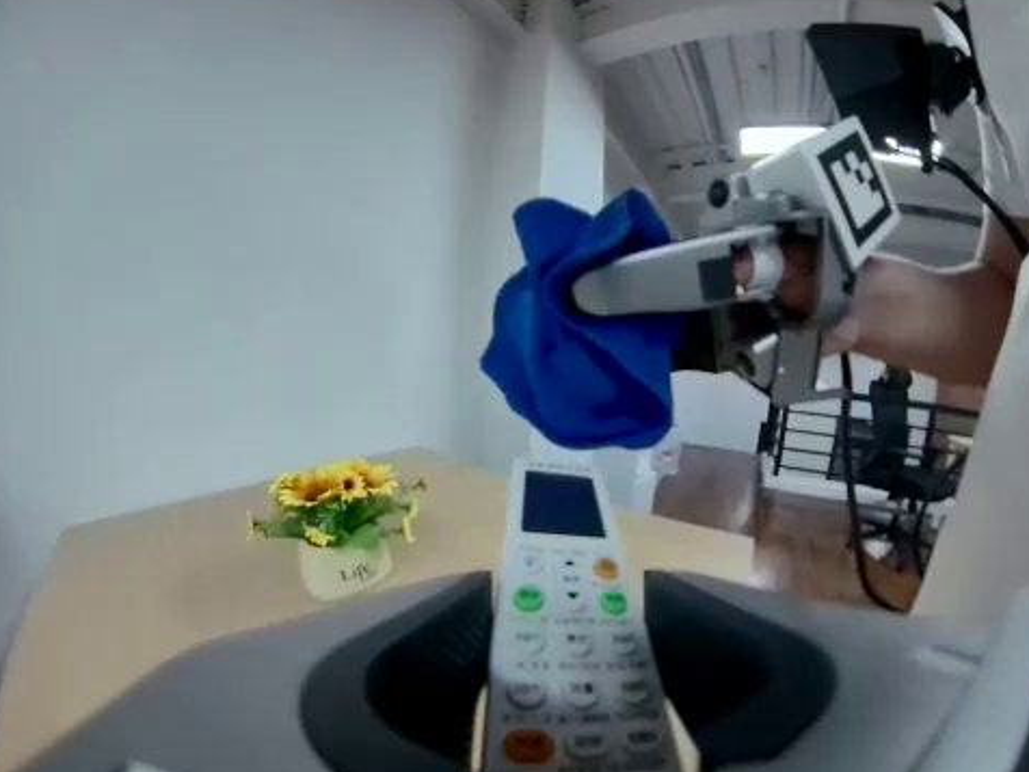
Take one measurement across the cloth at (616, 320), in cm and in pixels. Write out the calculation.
Physical size ~ 9.4 cm
Edges: (496, 303), (684, 331)
Apparent size = sqrt((684 - 496)**2 + (331 - 303)**2) = 190 px
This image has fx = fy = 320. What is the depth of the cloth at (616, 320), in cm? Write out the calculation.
Depth = focal length * physical size / apparent size = 320 * 9.4 / 190 = 15.8 cm
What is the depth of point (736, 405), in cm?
350.8
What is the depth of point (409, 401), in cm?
97.6
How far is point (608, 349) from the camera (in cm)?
14.0
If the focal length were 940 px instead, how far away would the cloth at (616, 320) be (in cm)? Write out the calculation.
Depth = focal length * physical size / apparent size = 940 * 9.4 / 190 = 46.5 cm
